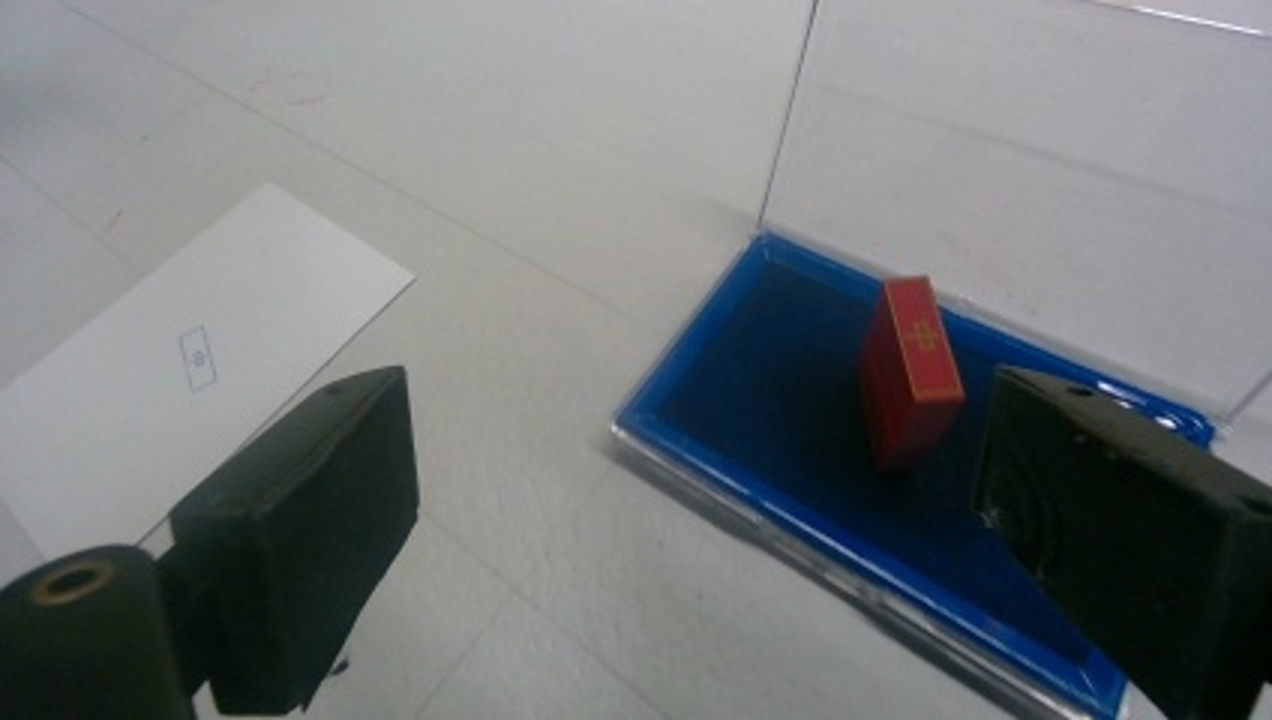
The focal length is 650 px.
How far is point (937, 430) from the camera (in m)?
0.149
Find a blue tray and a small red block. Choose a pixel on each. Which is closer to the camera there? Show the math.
Blue tray: pixel (838, 451), depth ≈ 17.5 cm
Small red block: pixel (910, 370), depth ≈ 14.1 cm
Compare the depths: 14.1 < 17.5
Answer: small red block
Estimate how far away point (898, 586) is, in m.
0.156
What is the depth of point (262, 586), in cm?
6.2
